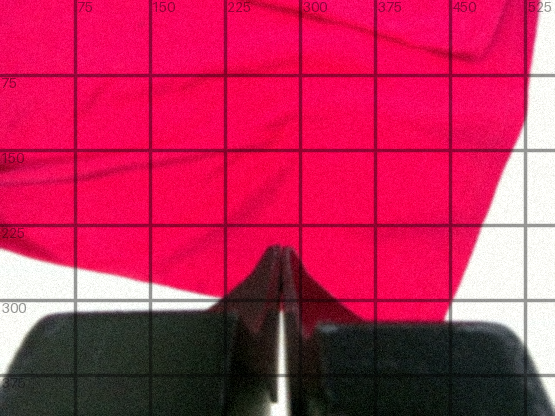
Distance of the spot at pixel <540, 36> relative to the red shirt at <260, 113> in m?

0.182 m

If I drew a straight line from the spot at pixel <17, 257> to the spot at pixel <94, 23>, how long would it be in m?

0.177 m

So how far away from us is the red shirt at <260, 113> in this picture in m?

0.224 m

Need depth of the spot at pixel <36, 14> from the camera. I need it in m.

0.219 m

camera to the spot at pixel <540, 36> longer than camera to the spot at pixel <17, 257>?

No

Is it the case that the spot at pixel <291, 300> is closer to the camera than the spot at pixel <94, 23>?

Yes

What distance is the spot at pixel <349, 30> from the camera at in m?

0.211 m

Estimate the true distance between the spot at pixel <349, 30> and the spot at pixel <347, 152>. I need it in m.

0.076 m

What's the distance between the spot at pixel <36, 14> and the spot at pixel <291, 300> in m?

0.258 m

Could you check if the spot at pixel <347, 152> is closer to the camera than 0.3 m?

Yes

